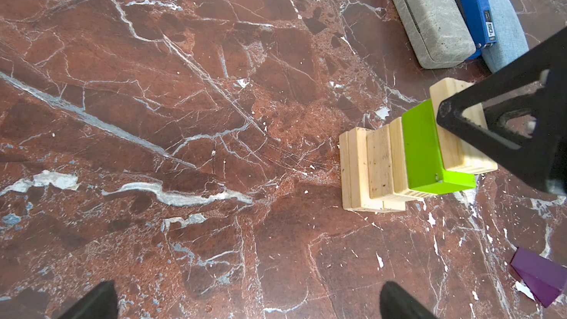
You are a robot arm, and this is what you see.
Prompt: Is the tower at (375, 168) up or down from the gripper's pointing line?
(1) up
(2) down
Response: 2

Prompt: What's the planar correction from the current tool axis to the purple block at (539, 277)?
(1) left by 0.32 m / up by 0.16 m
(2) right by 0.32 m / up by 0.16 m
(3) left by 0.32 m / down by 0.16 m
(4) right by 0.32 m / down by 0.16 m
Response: 4

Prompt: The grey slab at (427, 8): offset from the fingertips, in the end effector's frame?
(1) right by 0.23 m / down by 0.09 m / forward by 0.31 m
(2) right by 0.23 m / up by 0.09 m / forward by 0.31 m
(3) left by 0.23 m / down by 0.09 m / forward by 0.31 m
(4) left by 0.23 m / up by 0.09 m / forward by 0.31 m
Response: 2

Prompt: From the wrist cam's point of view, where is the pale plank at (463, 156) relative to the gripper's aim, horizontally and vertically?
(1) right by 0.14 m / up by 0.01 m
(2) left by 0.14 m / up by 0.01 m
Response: 1

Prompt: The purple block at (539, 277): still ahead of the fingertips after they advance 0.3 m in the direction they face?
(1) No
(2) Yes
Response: 1

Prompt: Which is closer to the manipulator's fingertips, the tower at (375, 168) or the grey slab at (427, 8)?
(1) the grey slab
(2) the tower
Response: 2

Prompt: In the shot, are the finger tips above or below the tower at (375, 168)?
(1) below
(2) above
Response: 1

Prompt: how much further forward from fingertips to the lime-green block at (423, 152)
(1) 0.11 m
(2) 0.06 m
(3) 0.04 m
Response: 1

